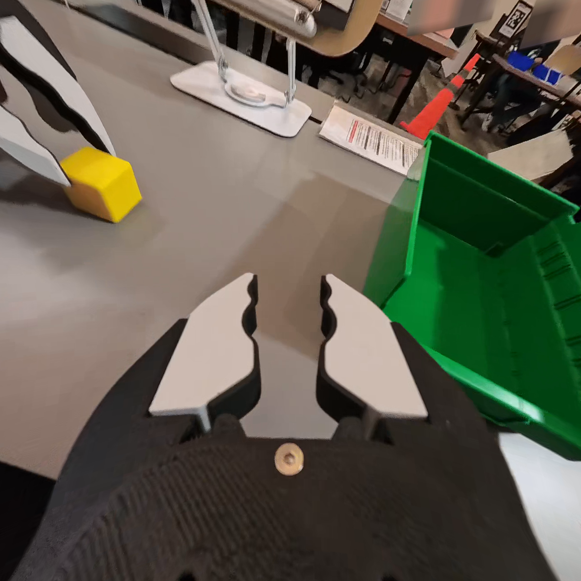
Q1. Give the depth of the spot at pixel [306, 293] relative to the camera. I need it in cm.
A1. That's 24.8 cm.

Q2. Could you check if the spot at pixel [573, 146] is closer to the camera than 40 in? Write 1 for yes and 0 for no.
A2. 0

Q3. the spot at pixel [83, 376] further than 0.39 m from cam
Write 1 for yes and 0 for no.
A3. 0

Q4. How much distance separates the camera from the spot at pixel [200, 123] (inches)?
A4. Its depth is about 14.2 in.

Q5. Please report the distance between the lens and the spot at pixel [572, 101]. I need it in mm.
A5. The depth is 2763 mm.

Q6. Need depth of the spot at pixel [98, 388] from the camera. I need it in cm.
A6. It's roughly 16.0 cm from the lens.

